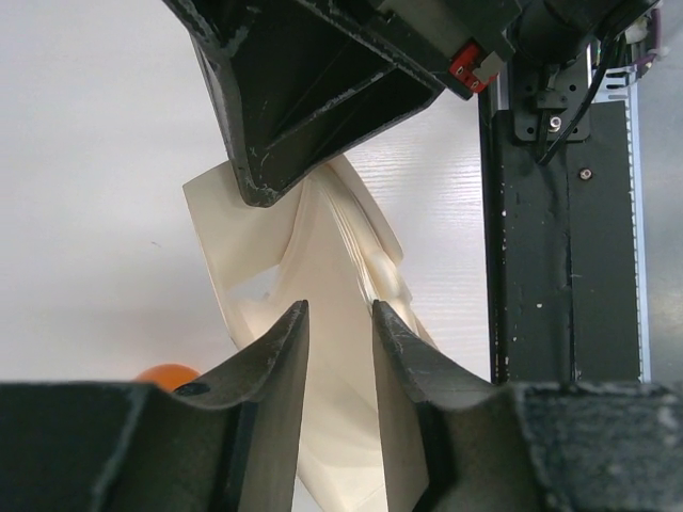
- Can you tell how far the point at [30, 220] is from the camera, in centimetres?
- Roughly 40.3 cm.
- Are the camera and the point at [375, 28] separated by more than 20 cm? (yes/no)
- No.
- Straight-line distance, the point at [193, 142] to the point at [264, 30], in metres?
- Roughly 0.342 m.
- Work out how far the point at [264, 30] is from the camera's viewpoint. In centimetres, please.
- Roughly 9.0 cm.
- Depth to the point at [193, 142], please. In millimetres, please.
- Roughly 401 mm.
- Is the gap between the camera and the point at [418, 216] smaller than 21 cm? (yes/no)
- No.
